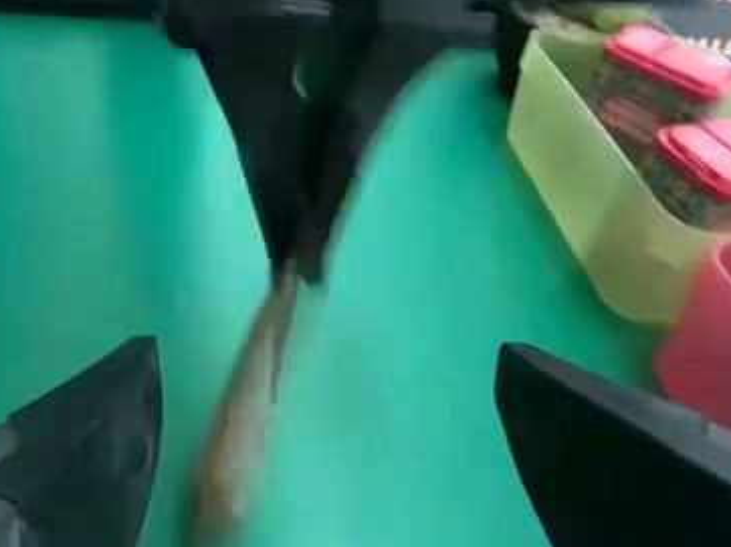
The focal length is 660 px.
**Question:** Ignoring the half of the frame that the red lid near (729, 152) is missing from, which half remains to look at, right or left?
a: left
b: right
**Answer:** b

**Question:** Assuming x increases rightward, does the red lid have a larger x-coordinate than the image's centre pixel?
a: yes
b: no
**Answer:** a

